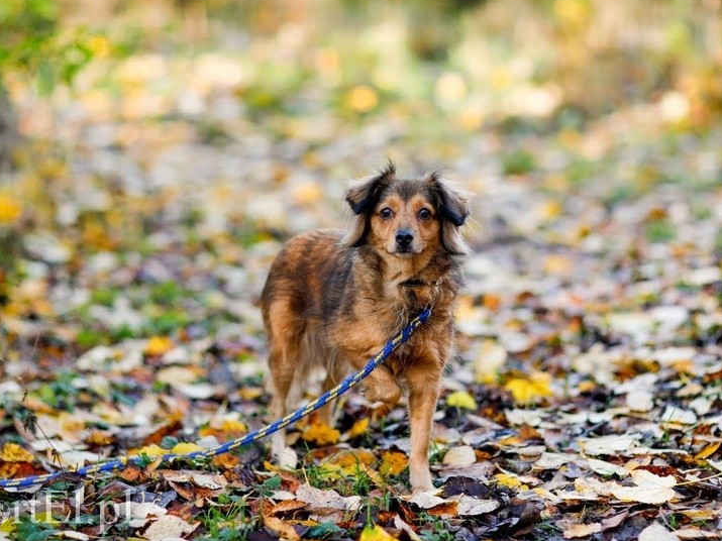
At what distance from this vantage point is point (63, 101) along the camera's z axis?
468 inches

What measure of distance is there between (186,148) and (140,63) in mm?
2554

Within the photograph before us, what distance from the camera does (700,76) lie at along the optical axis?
37.3 feet

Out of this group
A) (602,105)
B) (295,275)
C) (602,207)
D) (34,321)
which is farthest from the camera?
(602,105)

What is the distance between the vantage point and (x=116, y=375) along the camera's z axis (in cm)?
557

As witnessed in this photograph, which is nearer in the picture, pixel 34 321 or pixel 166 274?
pixel 34 321

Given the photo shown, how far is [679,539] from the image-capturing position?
10.6 feet

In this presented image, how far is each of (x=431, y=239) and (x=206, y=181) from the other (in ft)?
20.4

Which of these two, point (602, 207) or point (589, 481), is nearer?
point (589, 481)

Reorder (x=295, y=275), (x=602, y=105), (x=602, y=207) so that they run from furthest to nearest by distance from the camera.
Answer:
(x=602, y=105)
(x=602, y=207)
(x=295, y=275)

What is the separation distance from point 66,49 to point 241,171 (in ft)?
17.4

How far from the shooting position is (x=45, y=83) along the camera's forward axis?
5.17 meters

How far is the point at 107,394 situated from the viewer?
5.19 metres

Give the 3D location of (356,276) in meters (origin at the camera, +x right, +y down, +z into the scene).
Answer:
(-0.02, 0.03, 4.49)

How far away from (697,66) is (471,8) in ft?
20.4

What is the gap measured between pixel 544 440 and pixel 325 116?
28.4 ft

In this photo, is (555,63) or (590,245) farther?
(555,63)

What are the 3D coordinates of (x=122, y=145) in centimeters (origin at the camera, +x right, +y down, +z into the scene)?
(-274, -143, 1096)

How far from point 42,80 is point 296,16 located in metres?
10.7

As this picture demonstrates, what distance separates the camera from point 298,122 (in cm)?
1220

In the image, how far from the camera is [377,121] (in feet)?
40.9

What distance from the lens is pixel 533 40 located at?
46.1ft

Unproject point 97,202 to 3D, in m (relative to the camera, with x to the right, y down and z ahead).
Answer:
(-2.43, -0.63, 8.78)
